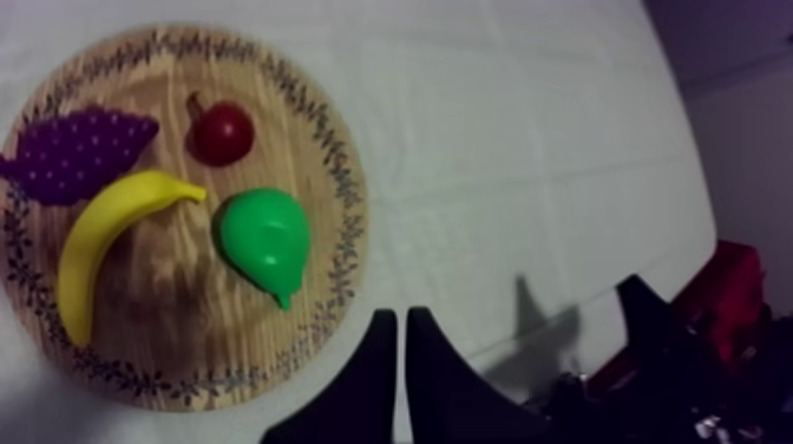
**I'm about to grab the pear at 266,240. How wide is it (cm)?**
8

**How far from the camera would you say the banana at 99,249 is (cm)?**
27

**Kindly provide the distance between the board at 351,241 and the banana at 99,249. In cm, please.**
21

